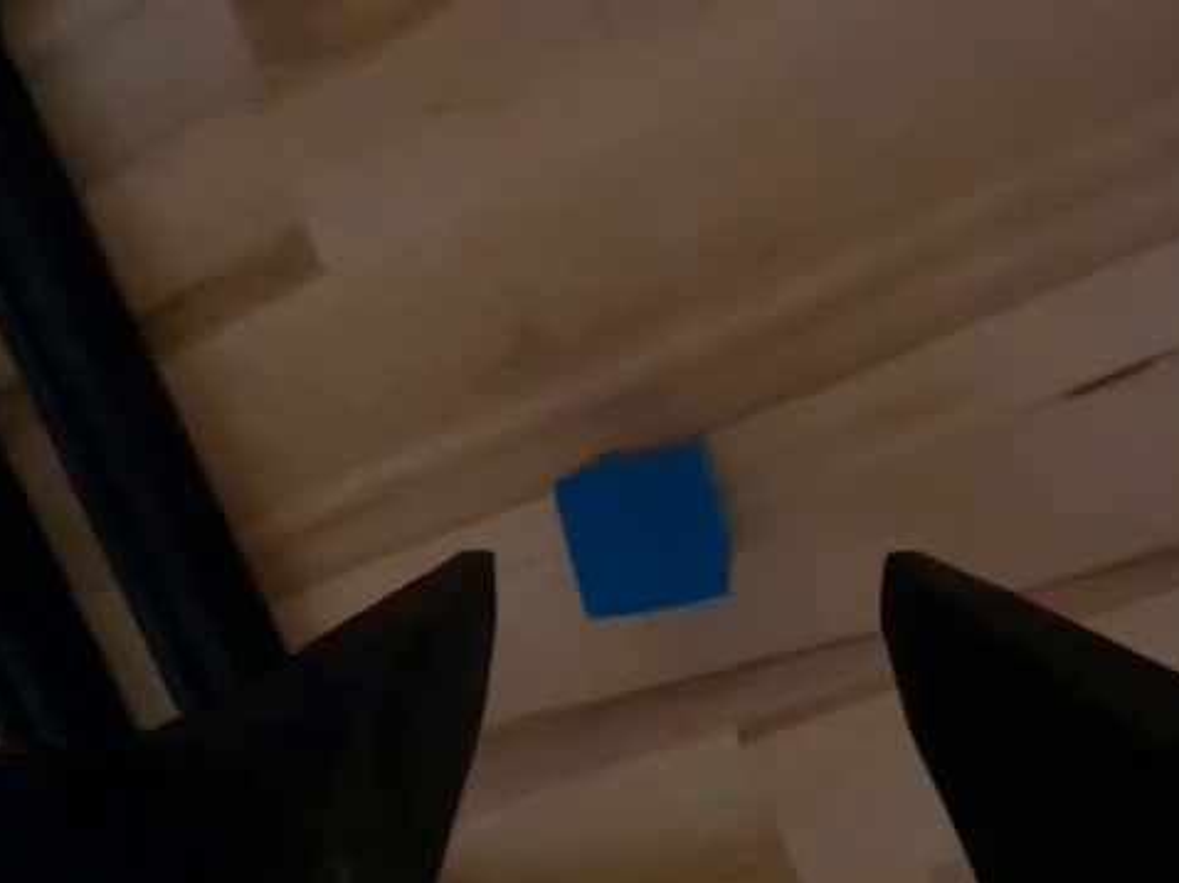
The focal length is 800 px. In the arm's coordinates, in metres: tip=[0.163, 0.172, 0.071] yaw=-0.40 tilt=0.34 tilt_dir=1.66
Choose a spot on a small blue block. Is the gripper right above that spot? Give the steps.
Small blue block: at (644, 529)
Spot straight below the gripper: (717, 535)
Offset right in the image ≈ -0.014 m
Offset up in the image ≈ 0.000 m
Image right, in the arm's axes = (cos(yaw), sin(yaw)) = (cos(-0.40), sin(-0.40)) = (0.921, -0.389)
Image up, in the arm's axes = (-sin(yaw), cos(yaw)) = (0.389, 0.921)
Move = offset right · image right + offset up · image up = -0.014 · (0.921, -0.389) + 0.000 · (0.389, 0.921) = (-0.013, 0.005) m
Goal = tip + move = (0.163, 0.172) + (-0.013, 0.005) = (0.150, 0.177) m
Distance to move = √((-0.013)² + 0.005²) = 0.014 m
Lined up (within 0.02 m)? 0.014 < 0.02, so yes
